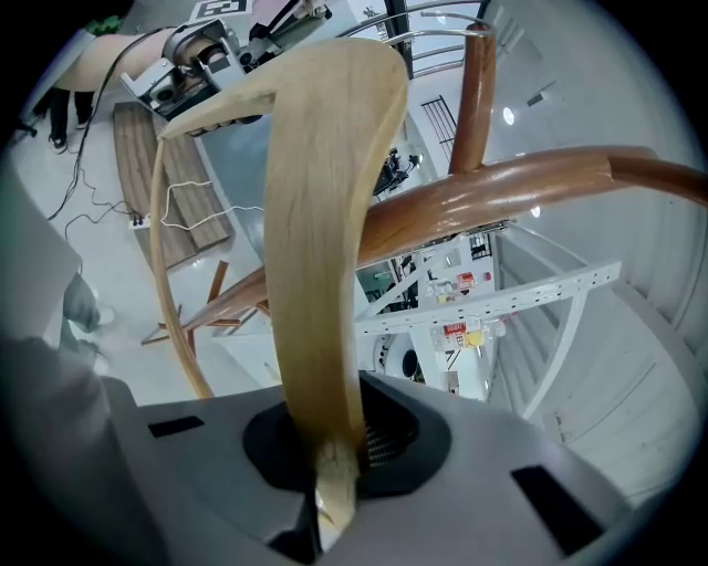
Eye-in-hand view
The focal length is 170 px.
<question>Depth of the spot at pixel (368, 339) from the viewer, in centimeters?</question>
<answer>~101.6 cm.</answer>
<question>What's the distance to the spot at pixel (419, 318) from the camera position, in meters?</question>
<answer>~0.361 m.</answer>
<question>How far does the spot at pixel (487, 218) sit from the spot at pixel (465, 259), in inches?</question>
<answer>~247.9 in.</answer>
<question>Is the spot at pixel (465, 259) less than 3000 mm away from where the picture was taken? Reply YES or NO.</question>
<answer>NO.</answer>
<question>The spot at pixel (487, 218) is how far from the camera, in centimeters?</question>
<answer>~6.3 cm.</answer>
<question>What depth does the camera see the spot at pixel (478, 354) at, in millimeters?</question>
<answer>~4050 mm.</answer>
